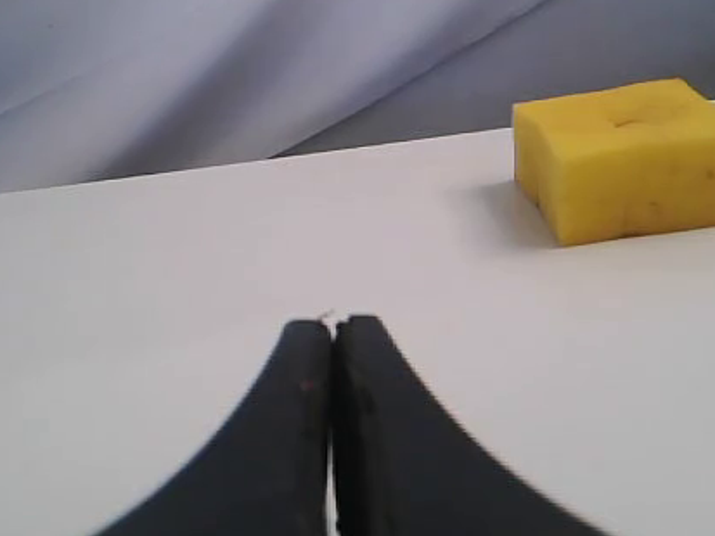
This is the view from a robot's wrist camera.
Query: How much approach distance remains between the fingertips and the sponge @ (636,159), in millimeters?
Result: 340 mm
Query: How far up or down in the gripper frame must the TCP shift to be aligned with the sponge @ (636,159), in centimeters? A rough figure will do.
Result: 8 cm down
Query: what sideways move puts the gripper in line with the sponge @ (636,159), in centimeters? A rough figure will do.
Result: 17 cm to the right
